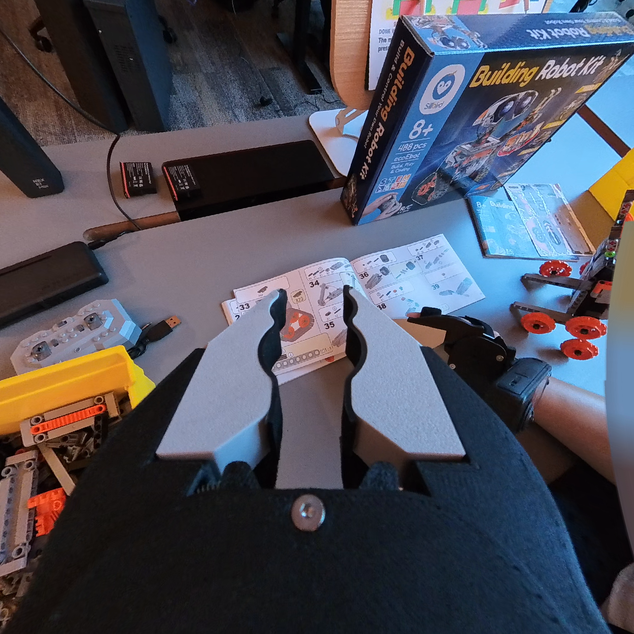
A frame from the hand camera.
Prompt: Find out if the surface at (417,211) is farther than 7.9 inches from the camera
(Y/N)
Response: Y

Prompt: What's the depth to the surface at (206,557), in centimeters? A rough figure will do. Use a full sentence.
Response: The camera is separated from the surface at (206,557) by 5 centimeters.

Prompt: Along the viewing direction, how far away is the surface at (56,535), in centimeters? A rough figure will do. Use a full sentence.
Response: Relative to the camera, the surface at (56,535) sits at a depth of 5 centimeters.

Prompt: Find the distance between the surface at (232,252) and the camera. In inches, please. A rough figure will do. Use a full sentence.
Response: The camera sees the surface at (232,252) at a depth of 15 inches.

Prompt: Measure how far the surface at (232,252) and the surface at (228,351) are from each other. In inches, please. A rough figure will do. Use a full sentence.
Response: The surface at (228,351) lies at a distance from the surface at (232,252) of about 13 inches.

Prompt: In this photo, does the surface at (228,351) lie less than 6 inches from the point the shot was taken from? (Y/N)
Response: Y

